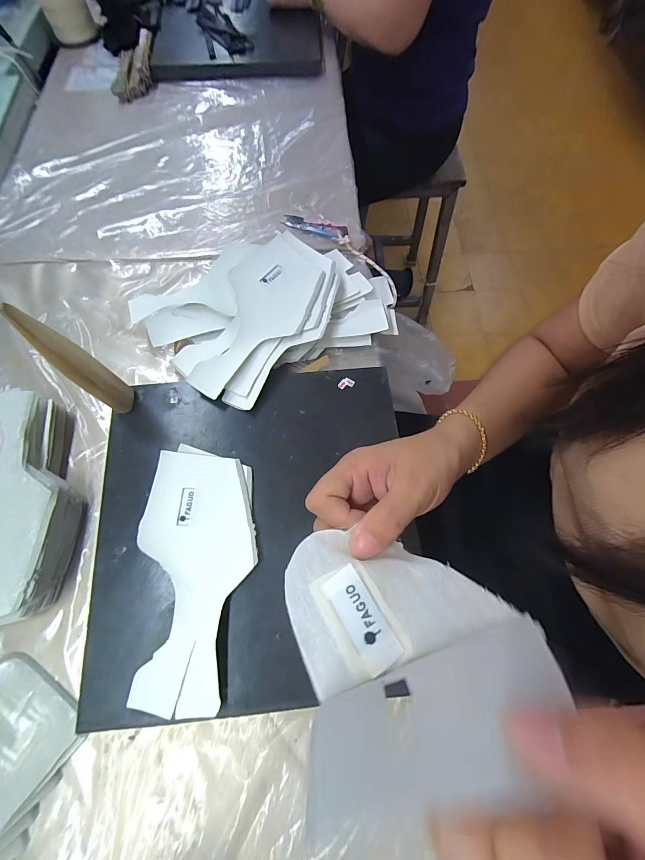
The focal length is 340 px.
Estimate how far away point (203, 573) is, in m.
0.297
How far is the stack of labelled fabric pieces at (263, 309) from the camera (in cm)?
40.5
